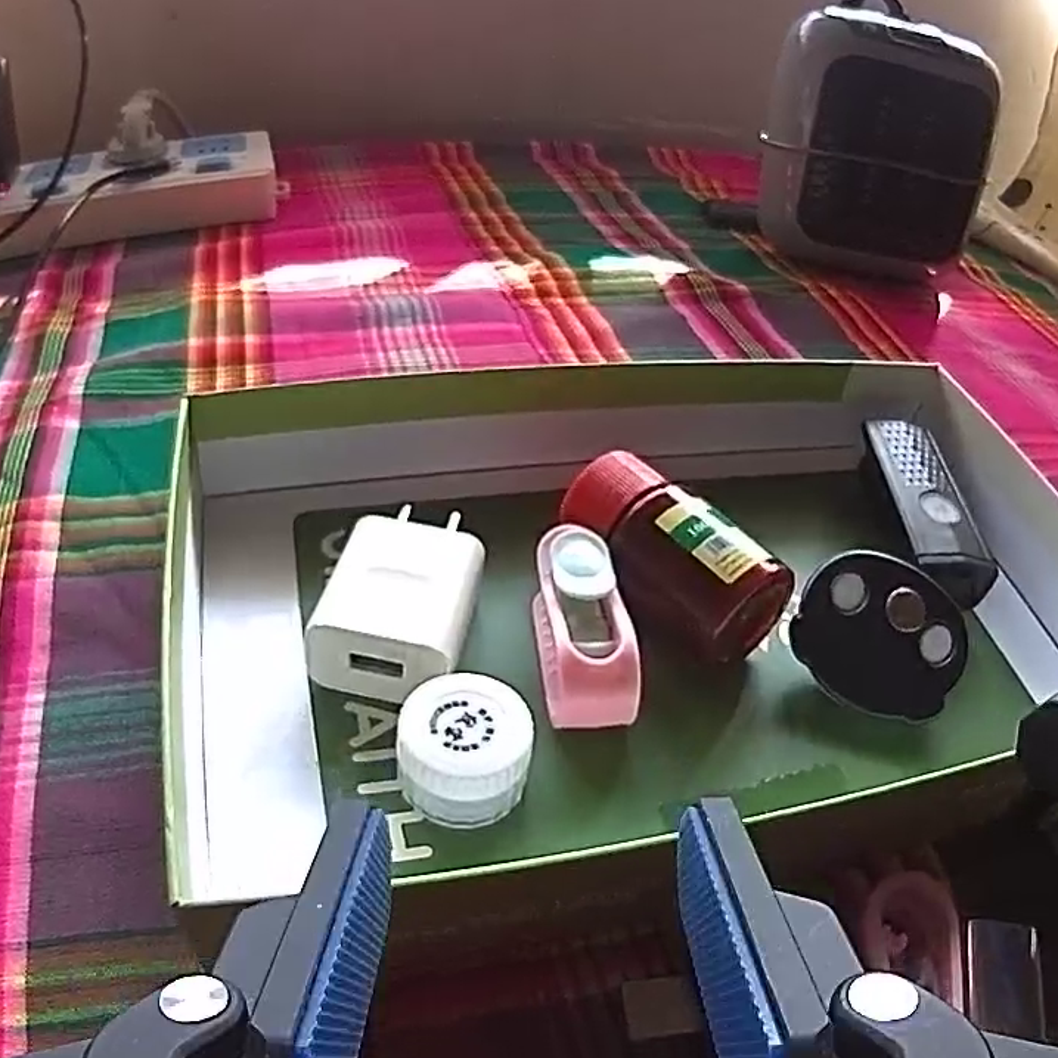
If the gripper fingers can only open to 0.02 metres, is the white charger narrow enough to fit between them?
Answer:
Nope
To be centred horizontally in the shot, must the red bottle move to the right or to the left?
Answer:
left
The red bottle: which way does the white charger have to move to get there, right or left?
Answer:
right
